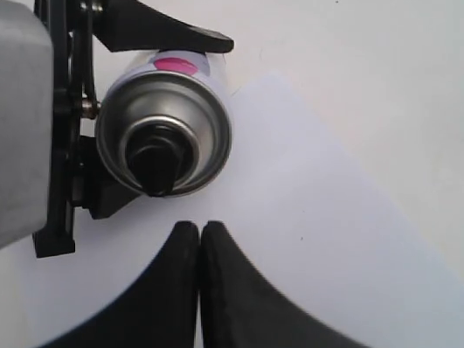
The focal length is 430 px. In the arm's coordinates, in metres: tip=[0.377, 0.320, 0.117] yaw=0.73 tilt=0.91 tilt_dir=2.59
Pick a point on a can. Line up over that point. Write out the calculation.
Can: pixel (163, 124)
Where the gripper would land: (274, 331)
Gap right in the image: about -0.017 m
Gap up in the image: about 0.058 m
Image right, in the arm's axes = (cos(yaw), sin(yaw)) = (cos(0.73), sin(0.73)) = (0.745, 0.667)
Image up, in the arm's axes = (-sin(yaw), cos(yaw)) = (-0.667, 0.745)
Move = gap right * image right + gap up * image up = -0.017 * (0.745, 0.667) + 0.058 * (-0.667, 0.745) = (-0.051, 0.032) m
New position = tip + move = (0.377, 0.320) + (-0.051, 0.032) = (0.326, 0.352) m
Distance to move = sqrt((-0.051)^2 + 0.032^2) = 0.060 m
Lined up already (within 0.02 m)? 0.060 >= 0.02, so no
